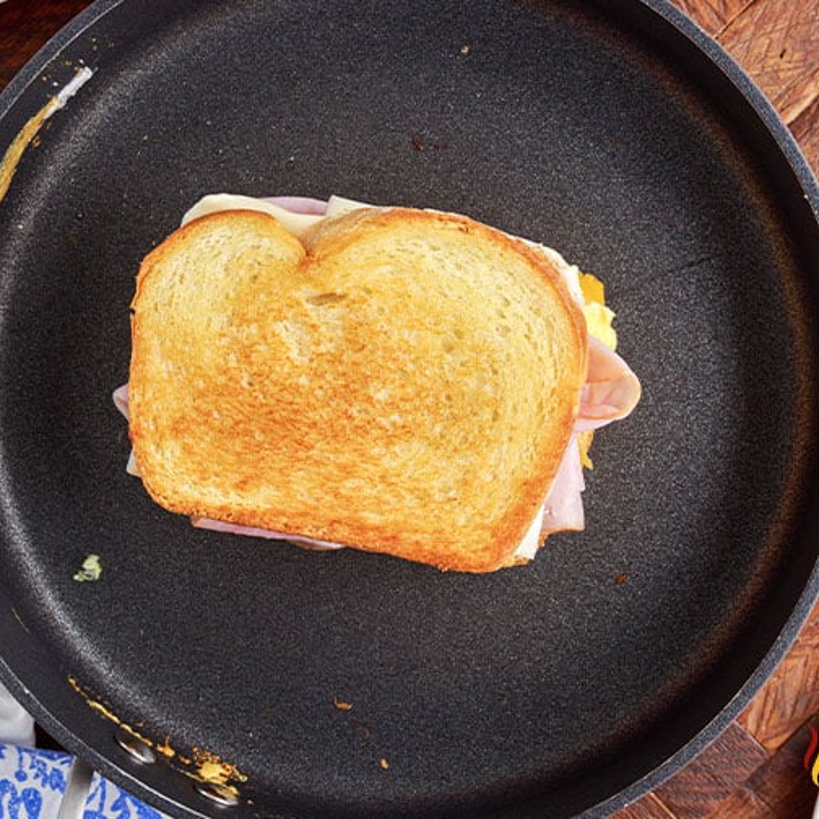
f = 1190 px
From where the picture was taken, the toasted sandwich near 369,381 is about 33.3cm away.
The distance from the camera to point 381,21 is 36.7cm.
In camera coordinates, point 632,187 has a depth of 36.4cm.
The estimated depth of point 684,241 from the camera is 36.4cm.
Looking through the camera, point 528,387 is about 33.4cm away.
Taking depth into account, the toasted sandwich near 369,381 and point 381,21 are 11.7cm apart.
